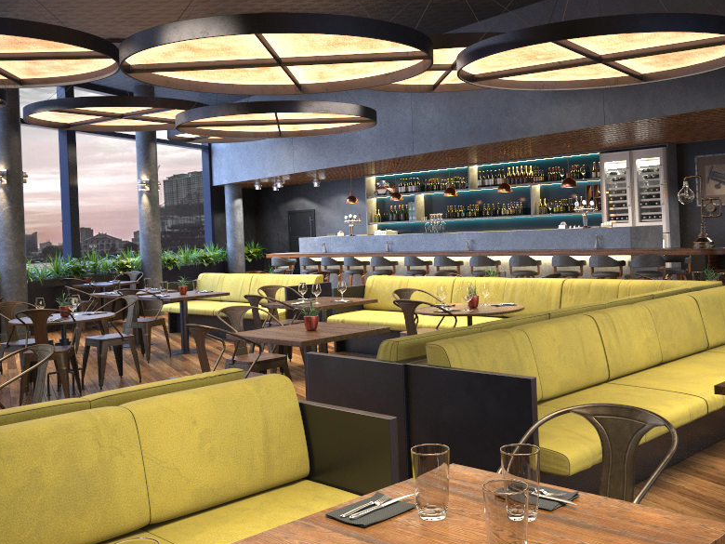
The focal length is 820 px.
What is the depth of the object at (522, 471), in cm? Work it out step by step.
Edges: (528, 443), (528, 521)
Physical span ≈ 20.1 cm
Span in the image = 521 − 443 = 78 px
Distance from the camera = focal length × physical span / span in the image = 820 × 20.1 / 78 = 211.3 cm
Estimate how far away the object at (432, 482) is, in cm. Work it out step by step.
Edges: (430, 443), (430, 521)
Physical span ≈ 20.4 cm
Span in the image = 521 − 443 = 78 px
Distance from the camera = focal length × physical span / span in the image = 820 × 20.4 / 78 = 214.5 cm
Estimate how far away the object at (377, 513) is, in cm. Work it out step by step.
Edges: (326, 516), (415, 504)
Physical span ≈ 24.4 cm
Span in the image = √((415 − 326)² + (516 − 504)²) = 90 px
Distance from the camera = focal length × physical span / span in the image = 820 × 24.4 / 90 = 222.3 cm
